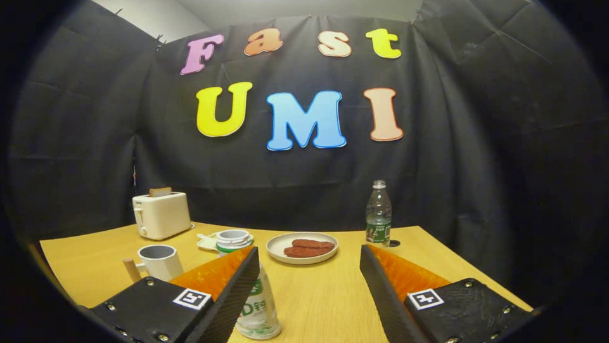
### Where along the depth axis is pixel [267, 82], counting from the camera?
about 36.1 in

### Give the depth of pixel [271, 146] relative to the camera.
about 35.7 in

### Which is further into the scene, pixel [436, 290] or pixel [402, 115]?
pixel [402, 115]

